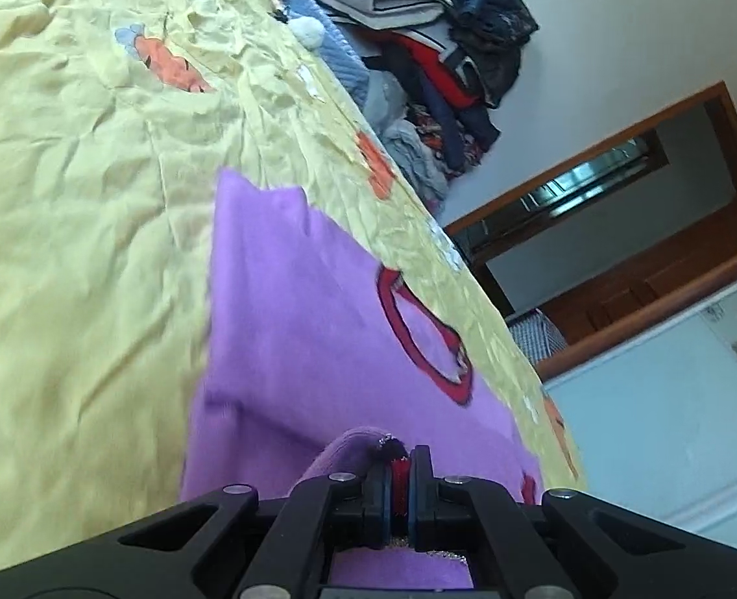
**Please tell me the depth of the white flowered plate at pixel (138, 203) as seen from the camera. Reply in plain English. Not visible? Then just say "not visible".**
not visible

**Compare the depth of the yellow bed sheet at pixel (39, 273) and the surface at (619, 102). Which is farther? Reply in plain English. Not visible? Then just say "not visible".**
Of the yellow bed sheet at pixel (39, 273) and the surface at (619, 102), the one with the larger depth is the surface at (619, 102).

